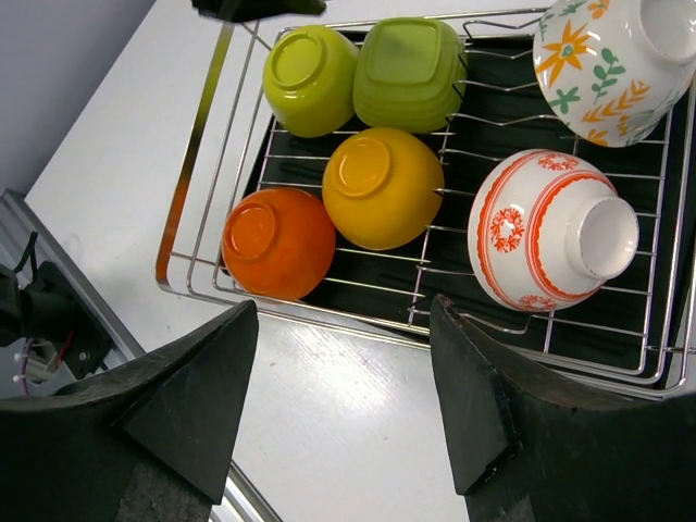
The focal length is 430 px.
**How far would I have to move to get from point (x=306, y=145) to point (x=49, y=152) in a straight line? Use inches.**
21.8 inches

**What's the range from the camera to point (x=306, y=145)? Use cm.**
46.5 centimeters

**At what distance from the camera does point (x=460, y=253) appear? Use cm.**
37.5 centimeters

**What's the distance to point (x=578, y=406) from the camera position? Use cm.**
6.1 centimeters

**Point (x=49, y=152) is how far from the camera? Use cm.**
73.5 centimeters

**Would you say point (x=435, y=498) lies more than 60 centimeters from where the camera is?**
nope

